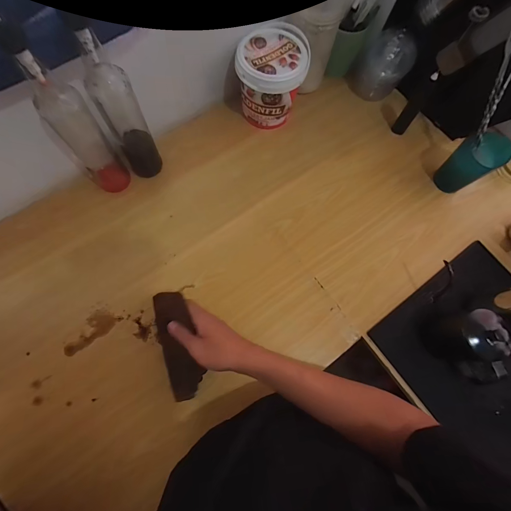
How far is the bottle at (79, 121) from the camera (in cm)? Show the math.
Endpoints: (24, 50), (113, 192)
Physical size ~ 25.9 cm
Size in the image = sqrt((113 - 24)**2 + (192 - 50)**2) = 168 px
Focal length ~ 290 px
Distance = focal length * physical size / size in the image = 290 * 25.9 / 168 = 44.7 cm
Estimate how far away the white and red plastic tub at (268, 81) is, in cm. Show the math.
Endpoints: (274, 23), (273, 128)
Physical size ~ 21.1 cm
Size in the image = sqrt((274 - 273)**2 + (128 - 23)**2) = 105 px
Distance = focal length * physical size / size in the image = 290 * 21.1 / 105 = 58.3 cm
